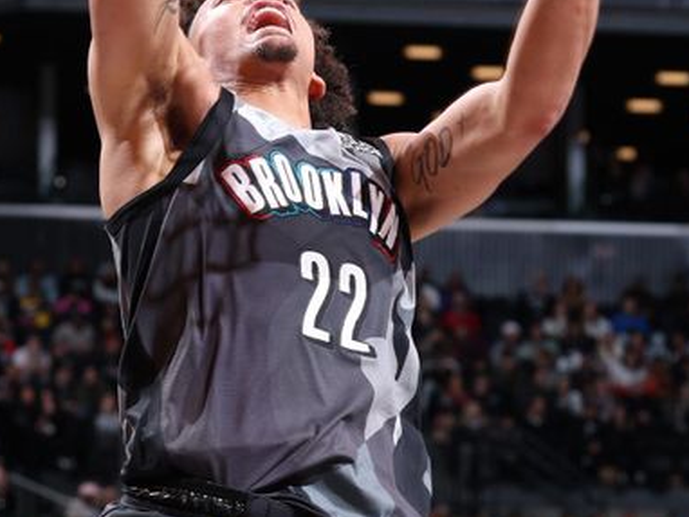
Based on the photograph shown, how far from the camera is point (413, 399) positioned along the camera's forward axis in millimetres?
4782

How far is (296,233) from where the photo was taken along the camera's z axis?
15.0 feet

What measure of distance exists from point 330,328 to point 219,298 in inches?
8.7

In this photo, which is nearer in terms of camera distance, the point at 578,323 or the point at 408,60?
the point at 578,323

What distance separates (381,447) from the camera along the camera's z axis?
4.57 metres

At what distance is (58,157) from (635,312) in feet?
34.9

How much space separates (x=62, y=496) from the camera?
21.1 metres

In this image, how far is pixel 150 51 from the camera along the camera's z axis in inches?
175

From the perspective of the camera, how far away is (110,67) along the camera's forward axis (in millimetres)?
4417

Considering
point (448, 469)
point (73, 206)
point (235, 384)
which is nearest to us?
point (235, 384)

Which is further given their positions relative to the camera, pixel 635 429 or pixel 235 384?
pixel 635 429

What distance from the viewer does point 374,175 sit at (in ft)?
15.9

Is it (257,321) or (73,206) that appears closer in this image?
(257,321)

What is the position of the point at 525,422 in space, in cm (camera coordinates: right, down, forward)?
(197, 178, 2582)

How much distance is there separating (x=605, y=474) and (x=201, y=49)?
69.1 ft

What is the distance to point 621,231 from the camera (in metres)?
34.4

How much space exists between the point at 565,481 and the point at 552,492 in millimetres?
178

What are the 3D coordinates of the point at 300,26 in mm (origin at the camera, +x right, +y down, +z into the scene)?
(-92, -484, 4906)

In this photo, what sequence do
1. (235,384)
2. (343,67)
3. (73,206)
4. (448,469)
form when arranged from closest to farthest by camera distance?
(235,384)
(343,67)
(448,469)
(73,206)

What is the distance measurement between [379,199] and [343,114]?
84 centimetres

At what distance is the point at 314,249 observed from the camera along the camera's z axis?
181 inches

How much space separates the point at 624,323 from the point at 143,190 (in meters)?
25.8

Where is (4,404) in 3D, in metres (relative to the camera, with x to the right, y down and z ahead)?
(-3.18, 1.36, 22.19)
